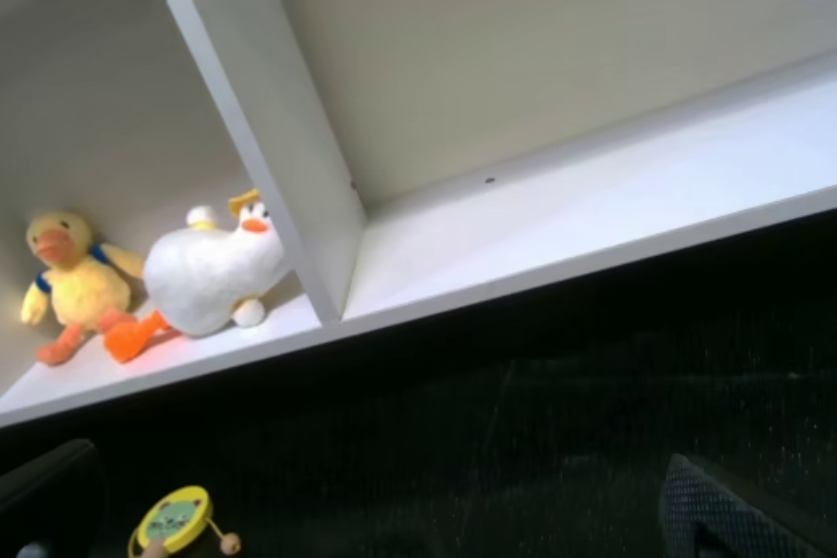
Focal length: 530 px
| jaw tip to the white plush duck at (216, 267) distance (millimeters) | 272 |
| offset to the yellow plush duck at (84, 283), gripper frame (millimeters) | left: 238, down: 129, forward: 327 |
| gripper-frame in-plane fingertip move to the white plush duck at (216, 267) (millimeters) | left: 96, down: 73 |
